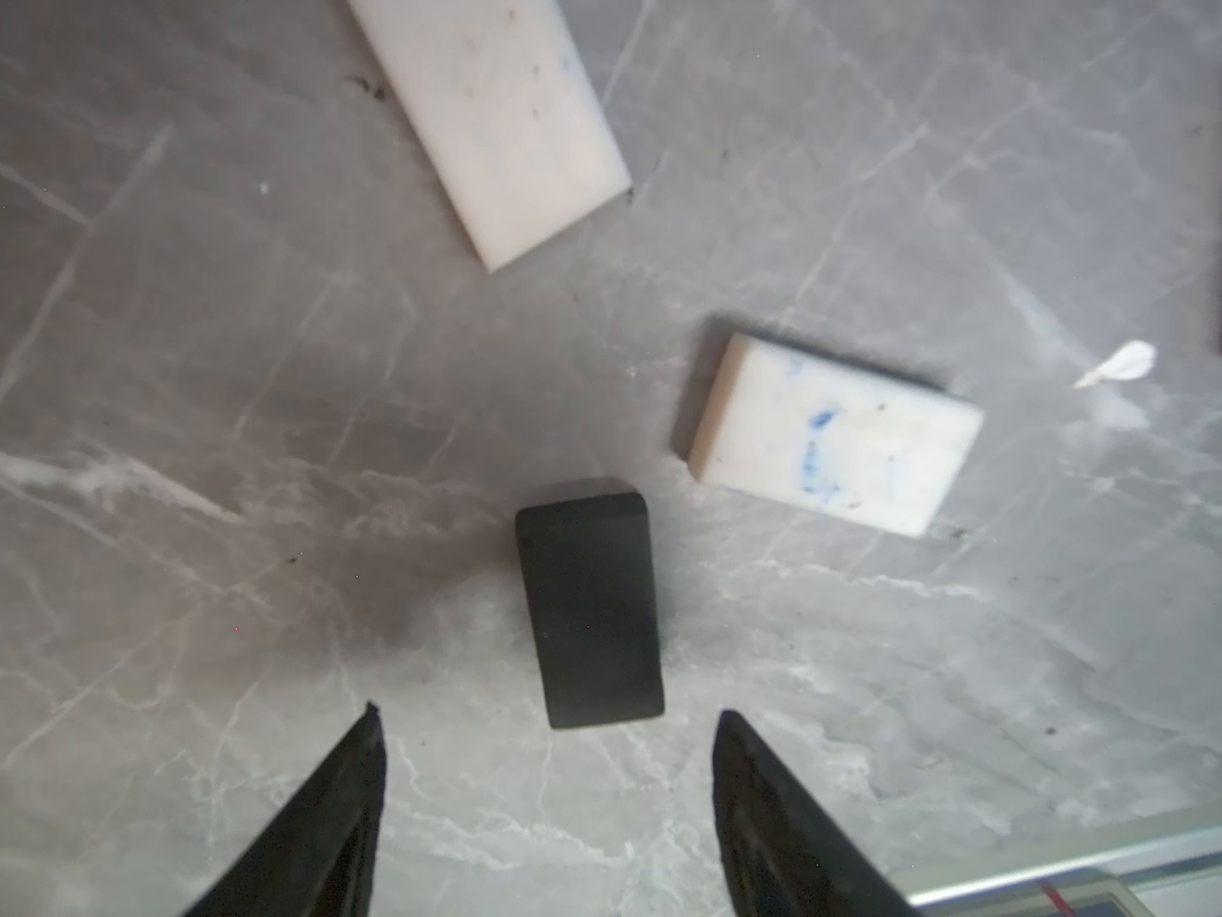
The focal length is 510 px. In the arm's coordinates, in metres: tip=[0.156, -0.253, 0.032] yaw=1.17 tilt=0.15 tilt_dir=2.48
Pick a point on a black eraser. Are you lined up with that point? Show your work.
Black eraser: pixel (586, 608)
Spot straight below the gripper: (552, 698)
Gap right in the picture ~ 0.007 m
Gap up in the picture ~ 0.019 m
Picture right, in the arm's axes = (cos(yaw), sin(yaw)) = (cos(1.17), sin(1.17)) = (0.390, 0.921)
Picture up, in the arm's axes = (-sin(yaw), cos(yaw)) = (-0.921, 0.390)
Move = gap right * picture right + gap up * picture up = 0.007 * (0.390, 0.921) + 0.019 * (-0.921, 0.390) = (-0.015, 0.014) m
Target = tip + move = (0.156, -0.253) + (-0.015, 0.014) = (0.141, -0.239) m
Length of the move = sqrt((-0.015)**2 + 0.014**2) = 0.021 m
Lined up (within 0.02 m)? 0.021 >= 0.02, so no
